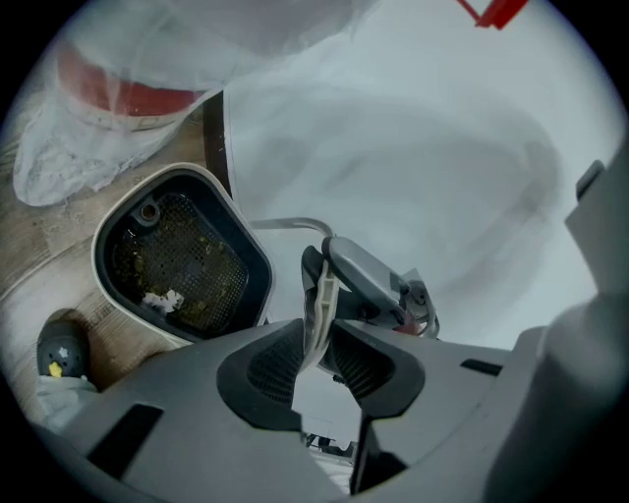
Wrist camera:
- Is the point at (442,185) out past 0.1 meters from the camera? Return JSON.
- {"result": true}
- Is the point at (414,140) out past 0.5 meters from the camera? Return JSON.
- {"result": false}
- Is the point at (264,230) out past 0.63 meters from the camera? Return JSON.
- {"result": false}
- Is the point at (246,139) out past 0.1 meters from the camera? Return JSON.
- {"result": true}
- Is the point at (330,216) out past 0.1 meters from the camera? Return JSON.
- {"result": true}
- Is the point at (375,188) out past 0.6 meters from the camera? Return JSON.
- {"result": false}
